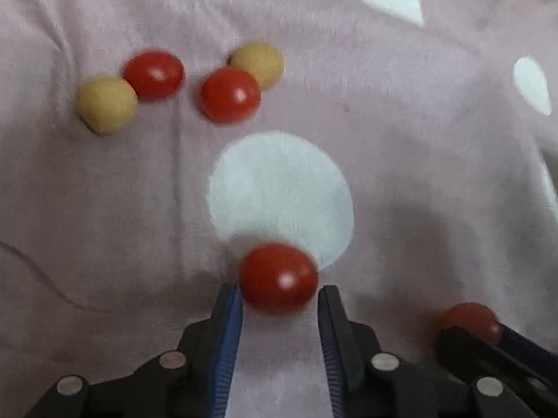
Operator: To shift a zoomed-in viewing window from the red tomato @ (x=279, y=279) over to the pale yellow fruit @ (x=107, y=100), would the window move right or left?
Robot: left
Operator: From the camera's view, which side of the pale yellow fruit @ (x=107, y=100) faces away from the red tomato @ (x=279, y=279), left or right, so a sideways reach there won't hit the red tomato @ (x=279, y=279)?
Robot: left
